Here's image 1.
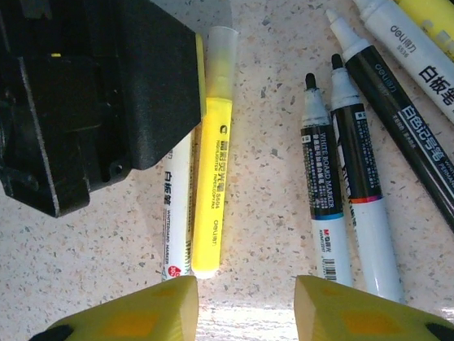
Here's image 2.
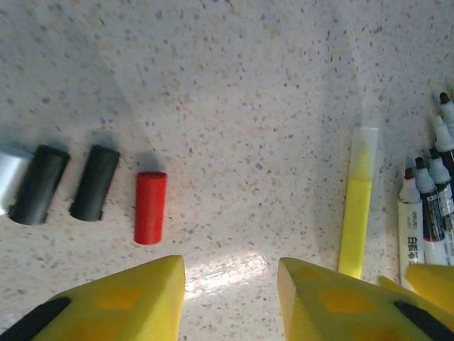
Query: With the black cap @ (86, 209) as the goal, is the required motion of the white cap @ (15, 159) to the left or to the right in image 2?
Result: right
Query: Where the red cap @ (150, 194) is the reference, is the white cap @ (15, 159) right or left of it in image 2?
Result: left
